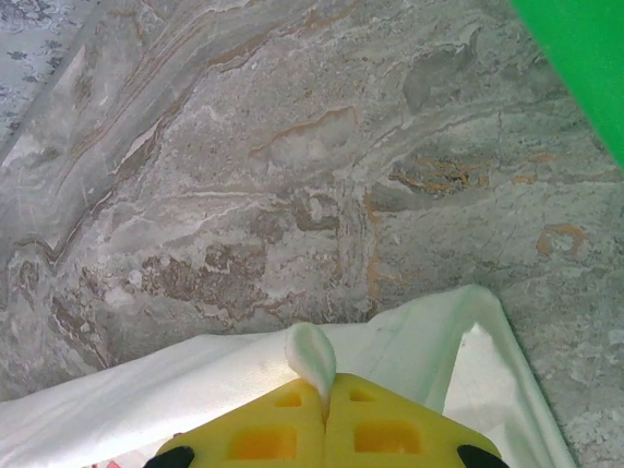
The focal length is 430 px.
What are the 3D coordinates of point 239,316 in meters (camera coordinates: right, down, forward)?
(-0.041, 0.047, 0.241)

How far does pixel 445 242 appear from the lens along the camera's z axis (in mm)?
167

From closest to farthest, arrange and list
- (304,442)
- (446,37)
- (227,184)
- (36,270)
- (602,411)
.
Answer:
(304,442) < (602,411) < (446,37) < (227,184) < (36,270)

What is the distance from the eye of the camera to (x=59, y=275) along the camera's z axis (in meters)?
0.380

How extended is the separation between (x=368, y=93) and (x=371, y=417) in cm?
14.7

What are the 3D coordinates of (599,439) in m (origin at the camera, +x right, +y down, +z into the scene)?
(0.096, 0.068, 0.138)

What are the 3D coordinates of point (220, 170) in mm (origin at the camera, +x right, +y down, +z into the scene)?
(-52, -36, 246)

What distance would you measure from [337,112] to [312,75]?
0.079 feet

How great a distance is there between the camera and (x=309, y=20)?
0.203 metres

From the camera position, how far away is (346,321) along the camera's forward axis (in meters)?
0.198

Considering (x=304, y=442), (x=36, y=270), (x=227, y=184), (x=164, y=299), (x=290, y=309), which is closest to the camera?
(x=304, y=442)

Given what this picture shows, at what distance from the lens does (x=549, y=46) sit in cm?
14.0

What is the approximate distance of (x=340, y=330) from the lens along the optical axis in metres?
0.195

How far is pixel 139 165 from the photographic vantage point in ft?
0.972

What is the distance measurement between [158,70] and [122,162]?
0.238 feet

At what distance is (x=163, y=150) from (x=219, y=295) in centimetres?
10.4

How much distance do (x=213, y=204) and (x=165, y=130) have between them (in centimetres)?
6.7

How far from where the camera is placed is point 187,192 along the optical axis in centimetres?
26.5

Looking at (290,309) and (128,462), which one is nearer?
(290,309)

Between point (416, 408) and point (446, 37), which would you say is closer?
point (416, 408)

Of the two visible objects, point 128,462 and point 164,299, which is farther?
point 128,462

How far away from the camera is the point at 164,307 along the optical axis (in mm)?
285

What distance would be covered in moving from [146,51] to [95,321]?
0.690 ft
